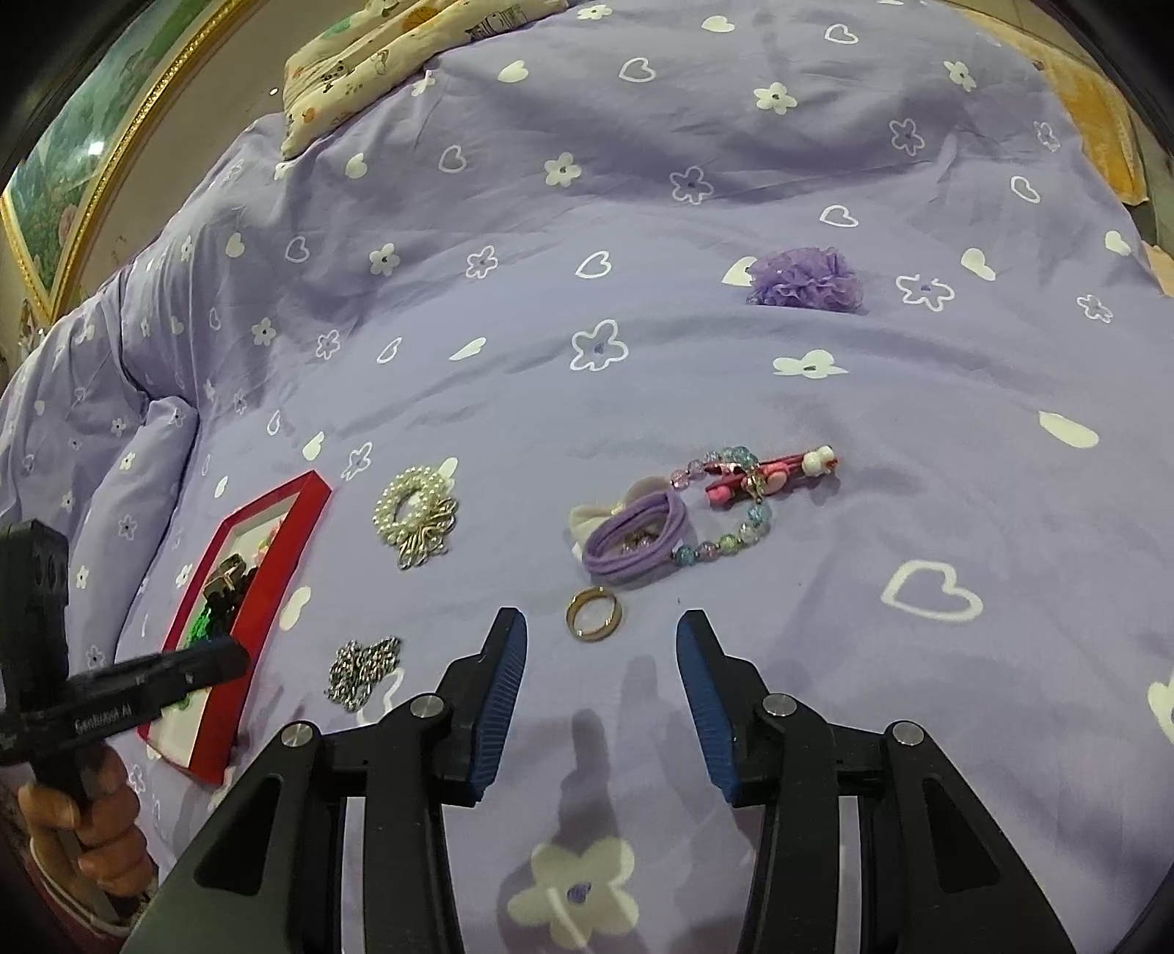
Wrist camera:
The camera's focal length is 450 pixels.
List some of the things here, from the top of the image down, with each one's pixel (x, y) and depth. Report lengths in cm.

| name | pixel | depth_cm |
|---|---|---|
| purple scrunchie | [808, 277] | 23.6 |
| red hair clip | [778, 472] | 17.8 |
| purple scrunchie | [667, 505] | 19.1 |
| colorful bead bracelet | [648, 533] | 19.2 |
| black hair clip | [226, 589] | 29.9 |
| silver chain | [356, 668] | 21.1 |

